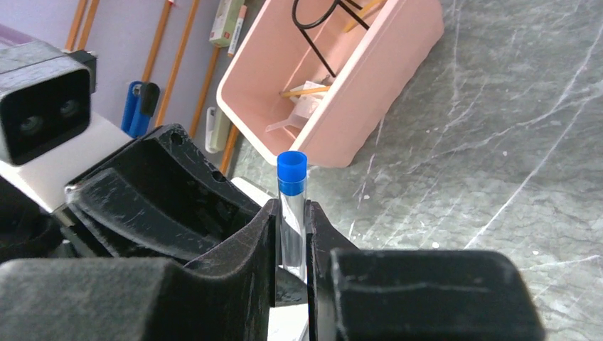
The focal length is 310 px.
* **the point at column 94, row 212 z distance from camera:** 13.3 centimeters
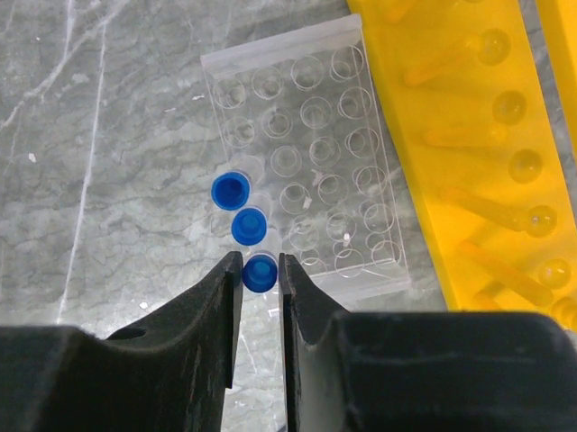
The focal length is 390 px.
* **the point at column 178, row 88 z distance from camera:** 21.3 centimeters
